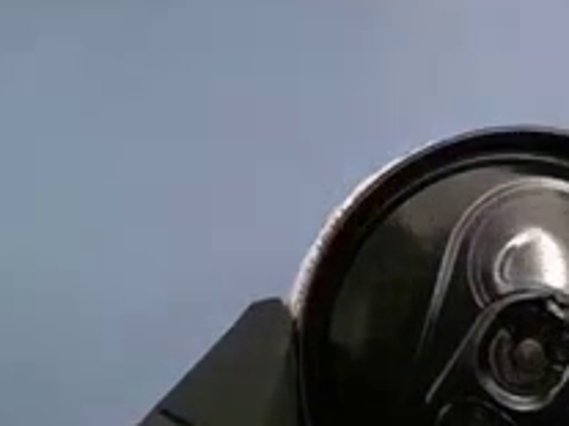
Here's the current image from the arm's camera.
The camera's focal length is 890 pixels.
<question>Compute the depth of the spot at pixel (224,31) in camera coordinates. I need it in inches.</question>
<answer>13.9</answer>
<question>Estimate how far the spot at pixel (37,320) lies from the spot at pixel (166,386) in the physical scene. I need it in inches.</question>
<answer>2.0</answer>
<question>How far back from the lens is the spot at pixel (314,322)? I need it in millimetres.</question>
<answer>102</answer>
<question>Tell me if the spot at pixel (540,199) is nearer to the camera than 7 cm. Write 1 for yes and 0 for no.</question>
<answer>0</answer>
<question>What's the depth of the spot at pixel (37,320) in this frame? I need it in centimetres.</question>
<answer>33.4</answer>
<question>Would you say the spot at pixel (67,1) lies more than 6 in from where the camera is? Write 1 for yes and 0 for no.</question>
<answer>1</answer>
